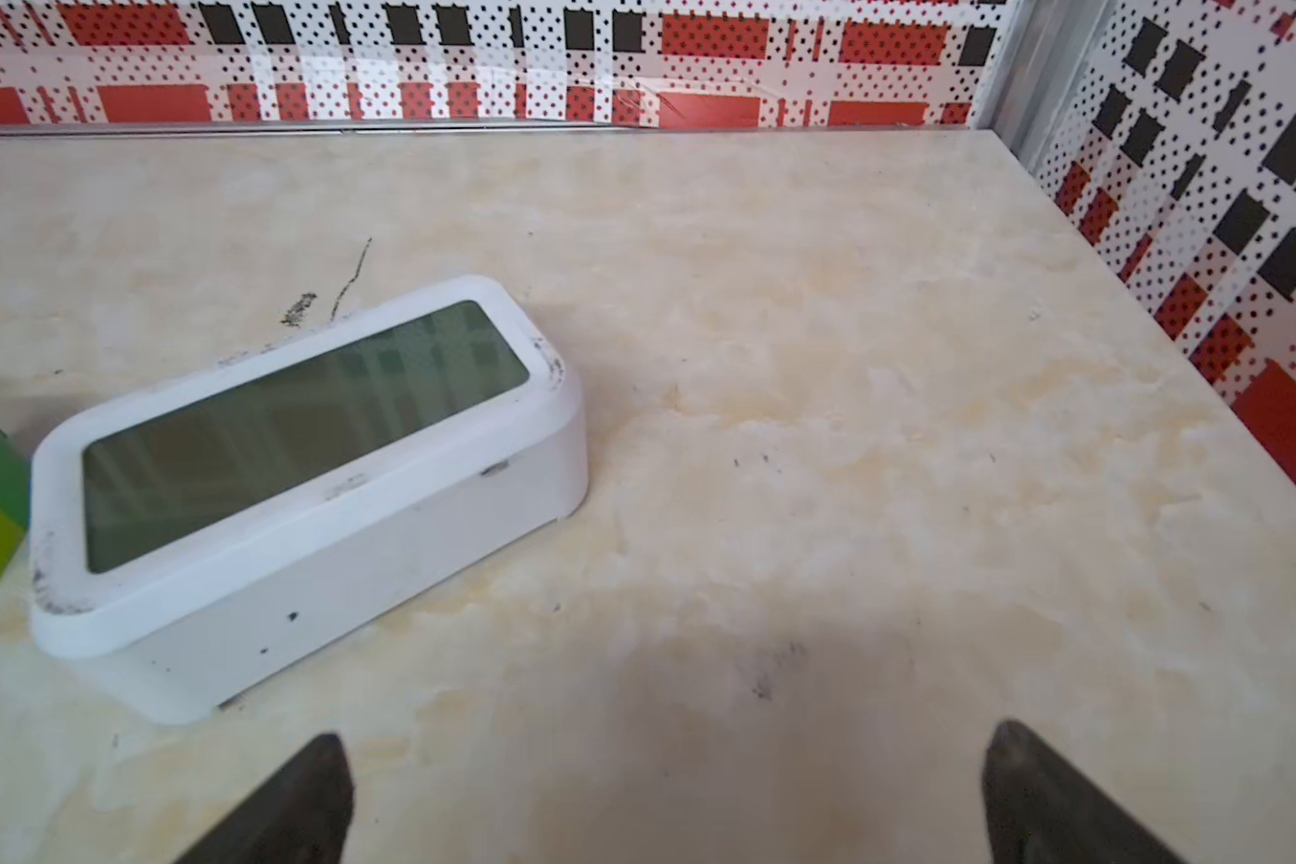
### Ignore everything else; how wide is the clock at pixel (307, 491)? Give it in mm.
Close to 80 millimetres.

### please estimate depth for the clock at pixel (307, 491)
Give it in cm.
I'd estimate 15.6 centimetres.

